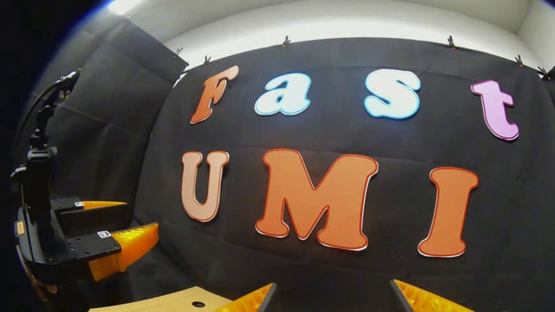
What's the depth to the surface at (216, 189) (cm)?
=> The surface at (216, 189) lies at roughly 77.3 centimetres from the camera.
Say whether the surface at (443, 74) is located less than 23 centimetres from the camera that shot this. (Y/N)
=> N.
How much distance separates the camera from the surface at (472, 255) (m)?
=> The surface at (472, 255) lies at roughly 0.389 metres from the camera.
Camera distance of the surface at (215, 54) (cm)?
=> The camera is separated from the surface at (215, 54) by 110.2 centimetres.
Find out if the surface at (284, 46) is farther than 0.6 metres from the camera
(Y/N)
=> Y.
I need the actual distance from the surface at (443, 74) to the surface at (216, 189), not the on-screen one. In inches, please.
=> The distance from the surface at (443, 74) to the surface at (216, 189) is 37.3 inches.
